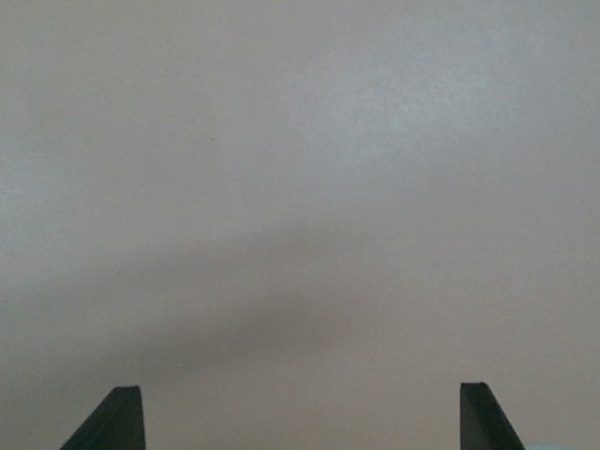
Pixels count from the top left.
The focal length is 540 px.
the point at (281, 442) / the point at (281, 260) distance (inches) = 8
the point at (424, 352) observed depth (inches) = 24
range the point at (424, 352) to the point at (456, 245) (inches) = 5
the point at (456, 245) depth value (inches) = 23
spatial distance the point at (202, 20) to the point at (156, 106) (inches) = 4
